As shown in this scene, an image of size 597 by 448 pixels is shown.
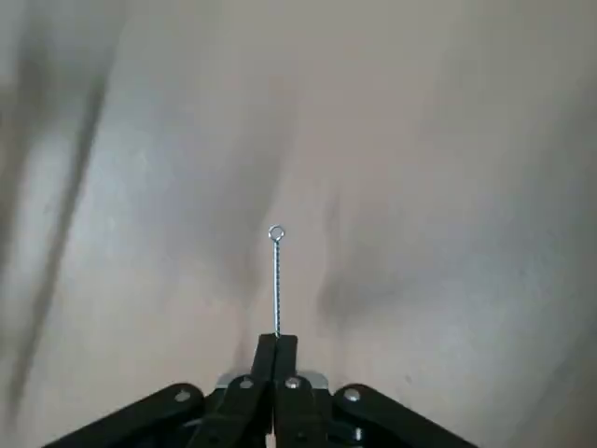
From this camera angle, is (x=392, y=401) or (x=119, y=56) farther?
(x=119, y=56)

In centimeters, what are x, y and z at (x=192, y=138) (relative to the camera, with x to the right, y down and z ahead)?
(-5.0, -4.1, 16.9)

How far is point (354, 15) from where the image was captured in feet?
0.500

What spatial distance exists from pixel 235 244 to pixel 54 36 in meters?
0.123

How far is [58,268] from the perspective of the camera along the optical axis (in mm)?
190

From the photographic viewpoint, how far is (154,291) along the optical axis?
0.624ft

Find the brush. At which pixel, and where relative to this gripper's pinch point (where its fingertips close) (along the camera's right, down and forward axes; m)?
[277, 281], offset (-0.002, -0.027, 0.023)

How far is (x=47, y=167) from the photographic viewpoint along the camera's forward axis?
17.6cm

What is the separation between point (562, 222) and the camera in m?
0.170

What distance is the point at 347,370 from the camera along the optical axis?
196 mm

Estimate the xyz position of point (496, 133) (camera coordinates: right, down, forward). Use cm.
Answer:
(8.9, -4.1, 16.1)

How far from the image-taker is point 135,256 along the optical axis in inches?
7.31

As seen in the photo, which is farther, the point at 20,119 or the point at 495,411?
the point at 495,411

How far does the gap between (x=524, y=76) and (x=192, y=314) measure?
0.194 m

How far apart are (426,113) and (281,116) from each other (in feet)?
0.214

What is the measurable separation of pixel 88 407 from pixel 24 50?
193 millimetres

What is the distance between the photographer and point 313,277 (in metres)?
0.184

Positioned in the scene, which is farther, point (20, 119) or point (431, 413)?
point (431, 413)
